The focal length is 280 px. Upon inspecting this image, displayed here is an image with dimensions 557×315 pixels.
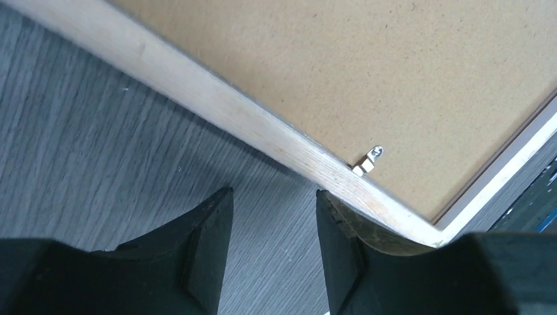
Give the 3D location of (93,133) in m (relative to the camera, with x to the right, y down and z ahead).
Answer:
(-0.077, -0.011, 0.118)

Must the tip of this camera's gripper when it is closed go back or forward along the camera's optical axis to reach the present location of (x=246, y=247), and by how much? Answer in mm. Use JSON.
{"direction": "forward", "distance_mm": 21}

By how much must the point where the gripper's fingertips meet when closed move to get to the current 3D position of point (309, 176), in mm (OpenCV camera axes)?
(18, -9, -6)

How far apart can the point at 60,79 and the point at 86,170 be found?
0.130 feet

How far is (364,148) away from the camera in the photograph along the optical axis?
0.153 metres

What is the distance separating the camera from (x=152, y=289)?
0.180 feet

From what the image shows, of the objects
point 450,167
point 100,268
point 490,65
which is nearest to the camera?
point 100,268

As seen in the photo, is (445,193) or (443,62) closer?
(443,62)

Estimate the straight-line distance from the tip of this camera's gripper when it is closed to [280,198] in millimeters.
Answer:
14

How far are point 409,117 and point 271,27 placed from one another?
0.090 meters

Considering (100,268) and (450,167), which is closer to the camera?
(100,268)

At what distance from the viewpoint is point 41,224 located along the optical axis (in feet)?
0.419

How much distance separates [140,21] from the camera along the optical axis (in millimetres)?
99

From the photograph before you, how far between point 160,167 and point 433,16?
0.147 metres

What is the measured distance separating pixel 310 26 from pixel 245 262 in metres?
0.137

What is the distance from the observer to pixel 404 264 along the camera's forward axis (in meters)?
0.046

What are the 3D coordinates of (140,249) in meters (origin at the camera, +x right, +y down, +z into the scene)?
(-0.034, 0.022, 0.070)

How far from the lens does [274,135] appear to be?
0.126 m

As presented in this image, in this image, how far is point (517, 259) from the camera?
0.032m

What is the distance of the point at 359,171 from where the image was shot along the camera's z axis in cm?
15.6

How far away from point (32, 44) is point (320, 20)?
0.107 meters

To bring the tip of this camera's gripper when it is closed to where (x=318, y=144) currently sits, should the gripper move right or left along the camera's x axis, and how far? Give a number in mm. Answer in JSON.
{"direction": "right", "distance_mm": 22}

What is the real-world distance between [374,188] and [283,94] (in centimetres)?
7.8

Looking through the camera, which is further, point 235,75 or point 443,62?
point 443,62

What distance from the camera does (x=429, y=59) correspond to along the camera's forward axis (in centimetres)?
14.2

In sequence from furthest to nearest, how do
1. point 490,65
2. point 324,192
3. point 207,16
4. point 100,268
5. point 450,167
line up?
1. point 450,167
2. point 490,65
3. point 324,192
4. point 207,16
5. point 100,268

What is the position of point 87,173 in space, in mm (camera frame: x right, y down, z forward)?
(-84, 6, 124)
